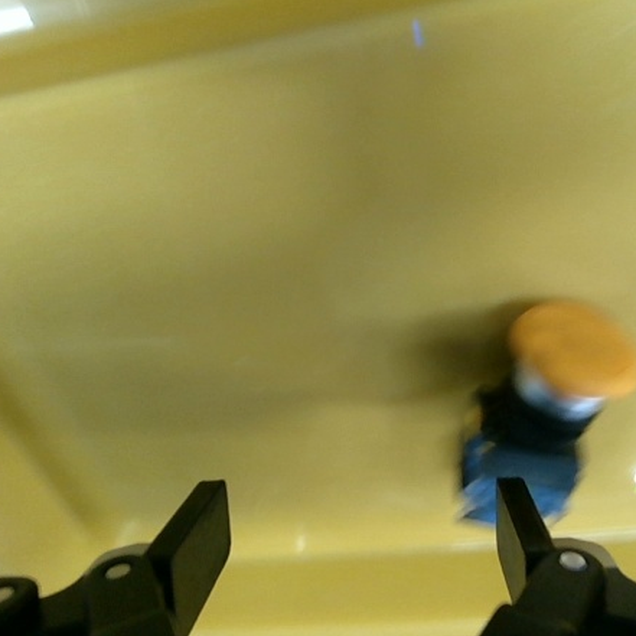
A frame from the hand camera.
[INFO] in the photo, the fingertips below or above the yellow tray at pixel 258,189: Below.
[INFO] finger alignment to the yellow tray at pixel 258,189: Left 3.1cm / up 9.0cm.
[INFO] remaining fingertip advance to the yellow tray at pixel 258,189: 1.4cm.
